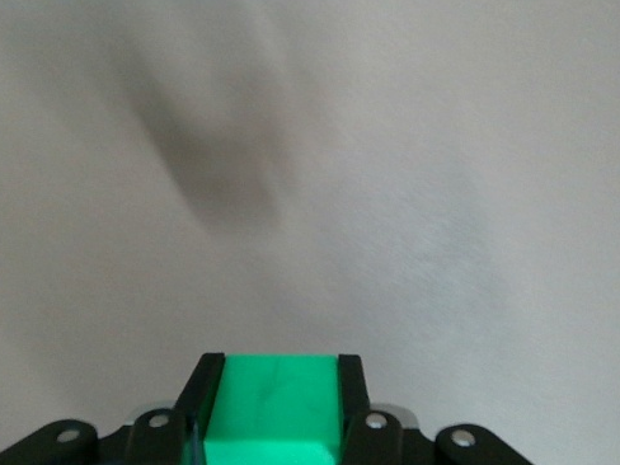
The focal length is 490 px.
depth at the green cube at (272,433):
0.125 metres
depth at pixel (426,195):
0.228 metres
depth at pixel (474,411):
0.286 metres
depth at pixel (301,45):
0.202 metres
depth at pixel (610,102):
0.206 metres
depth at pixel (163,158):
0.226 metres
